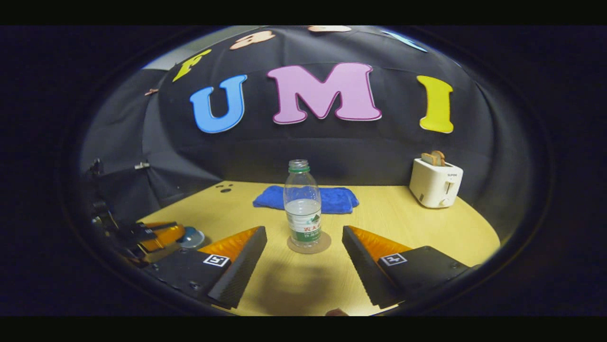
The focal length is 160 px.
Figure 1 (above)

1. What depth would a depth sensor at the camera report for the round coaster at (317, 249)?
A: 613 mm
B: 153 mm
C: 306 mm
C
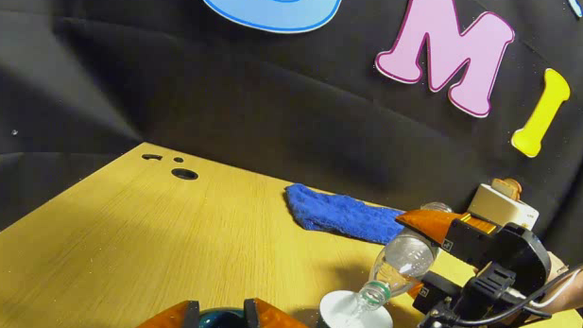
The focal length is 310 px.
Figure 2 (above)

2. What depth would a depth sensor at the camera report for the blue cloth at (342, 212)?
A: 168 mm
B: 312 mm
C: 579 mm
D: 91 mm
C
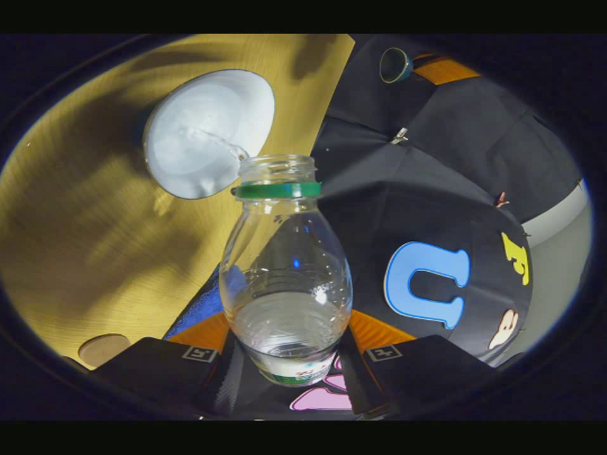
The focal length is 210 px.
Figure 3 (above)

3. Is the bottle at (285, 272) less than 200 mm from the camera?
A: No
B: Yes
B
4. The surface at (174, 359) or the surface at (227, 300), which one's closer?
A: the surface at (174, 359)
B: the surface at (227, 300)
A
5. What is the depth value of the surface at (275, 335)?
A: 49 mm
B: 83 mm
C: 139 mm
B
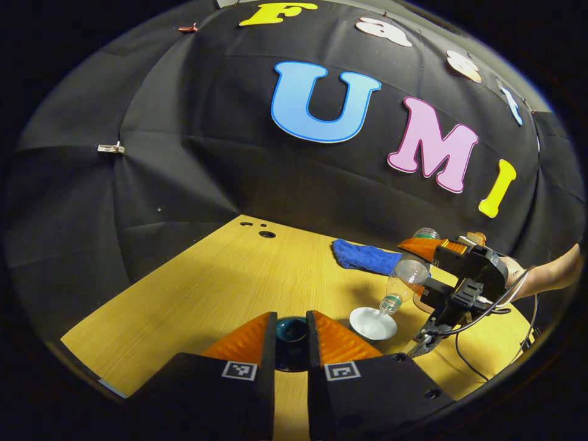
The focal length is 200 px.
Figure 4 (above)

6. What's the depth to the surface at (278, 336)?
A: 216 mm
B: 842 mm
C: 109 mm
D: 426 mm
C
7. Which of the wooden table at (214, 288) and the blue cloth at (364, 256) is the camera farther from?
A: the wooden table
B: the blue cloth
B
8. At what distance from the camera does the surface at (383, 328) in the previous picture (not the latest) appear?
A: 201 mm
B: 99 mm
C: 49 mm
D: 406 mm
B
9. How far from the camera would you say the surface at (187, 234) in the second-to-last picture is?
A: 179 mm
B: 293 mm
A
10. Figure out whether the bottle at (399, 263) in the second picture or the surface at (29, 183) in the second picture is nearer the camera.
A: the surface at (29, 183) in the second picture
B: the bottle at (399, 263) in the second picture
B
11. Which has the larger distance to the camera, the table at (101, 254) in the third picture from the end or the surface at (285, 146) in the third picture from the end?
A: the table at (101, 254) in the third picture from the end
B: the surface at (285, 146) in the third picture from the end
B
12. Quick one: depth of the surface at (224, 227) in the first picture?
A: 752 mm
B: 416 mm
B
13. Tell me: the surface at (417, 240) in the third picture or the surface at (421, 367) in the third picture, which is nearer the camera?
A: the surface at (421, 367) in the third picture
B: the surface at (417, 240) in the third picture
A
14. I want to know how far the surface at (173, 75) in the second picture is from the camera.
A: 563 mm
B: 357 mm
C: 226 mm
A
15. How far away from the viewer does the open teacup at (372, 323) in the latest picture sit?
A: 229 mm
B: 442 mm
A
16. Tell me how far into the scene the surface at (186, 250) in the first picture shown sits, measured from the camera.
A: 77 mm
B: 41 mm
A
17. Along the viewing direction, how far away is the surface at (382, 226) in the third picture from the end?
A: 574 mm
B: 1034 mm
A
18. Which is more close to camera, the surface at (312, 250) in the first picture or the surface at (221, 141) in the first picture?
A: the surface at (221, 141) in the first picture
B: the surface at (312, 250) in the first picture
B
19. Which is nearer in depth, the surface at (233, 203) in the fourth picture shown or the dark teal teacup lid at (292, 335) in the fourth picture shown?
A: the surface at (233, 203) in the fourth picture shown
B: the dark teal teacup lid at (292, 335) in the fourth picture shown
B
